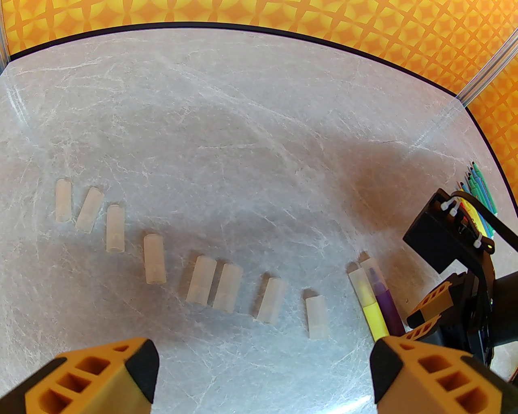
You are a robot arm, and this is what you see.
If the photo were flipped horizontally, which side would the purple pen at (x=394, y=325) be on, left or right?
=> left
If this photo were cut into a left photo and a right photo, which one, right or left, would the yellow pen at (x=358, y=276) mostly fit into?
=> right
